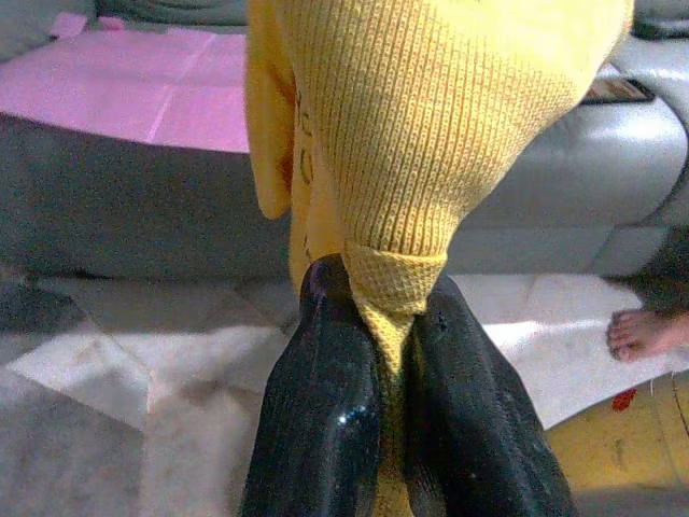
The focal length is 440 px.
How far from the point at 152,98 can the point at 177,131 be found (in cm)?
7.4

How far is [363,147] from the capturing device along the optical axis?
61 millimetres

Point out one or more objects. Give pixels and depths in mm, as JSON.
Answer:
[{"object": "knit fabric", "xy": [431, 129], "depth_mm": 60}]

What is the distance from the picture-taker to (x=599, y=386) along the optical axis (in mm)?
844

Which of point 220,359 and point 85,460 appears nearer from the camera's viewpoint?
point 85,460

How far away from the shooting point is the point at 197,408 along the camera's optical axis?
2.512 ft

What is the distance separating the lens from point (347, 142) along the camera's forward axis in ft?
0.20

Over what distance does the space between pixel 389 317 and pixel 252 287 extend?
897 millimetres

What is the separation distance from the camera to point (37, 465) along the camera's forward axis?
0.69 m

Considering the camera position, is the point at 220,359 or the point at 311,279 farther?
the point at 220,359

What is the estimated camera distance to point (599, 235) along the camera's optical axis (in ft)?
2.80

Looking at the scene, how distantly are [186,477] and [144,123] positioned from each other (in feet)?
1.78

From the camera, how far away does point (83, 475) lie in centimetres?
68.7

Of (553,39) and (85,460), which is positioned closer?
(553,39)

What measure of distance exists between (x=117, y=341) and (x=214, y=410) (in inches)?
9.80

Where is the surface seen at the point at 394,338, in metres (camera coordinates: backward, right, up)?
(-0.066, 0.007, -0.012)

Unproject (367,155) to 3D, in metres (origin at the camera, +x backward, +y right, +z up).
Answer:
(-0.061, 0.003, 0.015)

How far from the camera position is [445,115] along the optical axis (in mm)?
60
